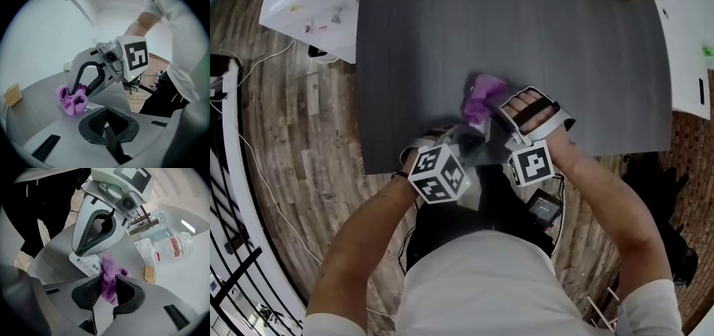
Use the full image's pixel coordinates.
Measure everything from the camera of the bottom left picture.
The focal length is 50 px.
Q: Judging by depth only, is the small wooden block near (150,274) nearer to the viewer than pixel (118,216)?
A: no
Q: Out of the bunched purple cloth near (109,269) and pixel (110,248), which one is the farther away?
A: pixel (110,248)
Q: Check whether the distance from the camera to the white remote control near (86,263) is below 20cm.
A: yes
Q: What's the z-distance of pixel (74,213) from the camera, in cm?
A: Pixel (74,213) sits about 91.0cm away.
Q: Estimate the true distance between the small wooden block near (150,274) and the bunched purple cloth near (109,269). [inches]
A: ~18.4in
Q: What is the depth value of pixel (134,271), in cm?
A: Maybe 26.2cm.
